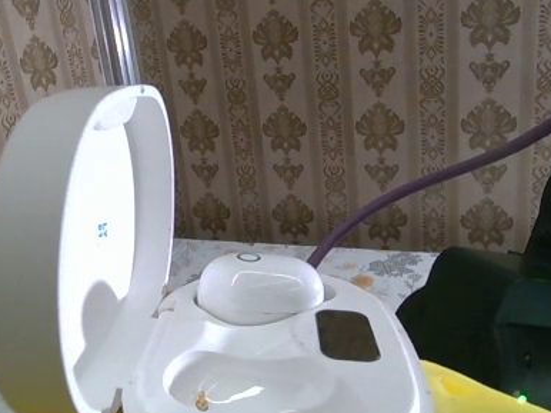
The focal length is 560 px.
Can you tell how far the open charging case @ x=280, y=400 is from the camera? 67 millimeters
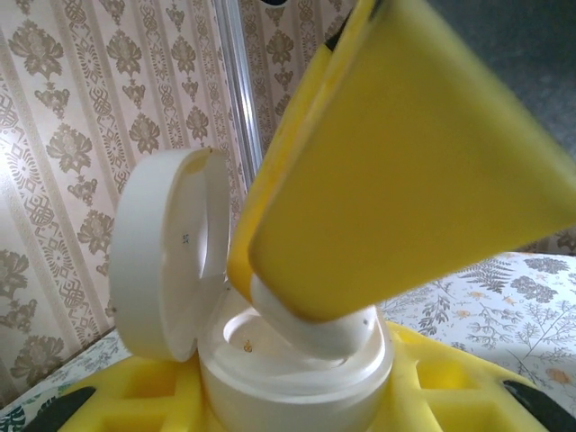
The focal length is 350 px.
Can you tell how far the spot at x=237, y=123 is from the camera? 861 millimeters
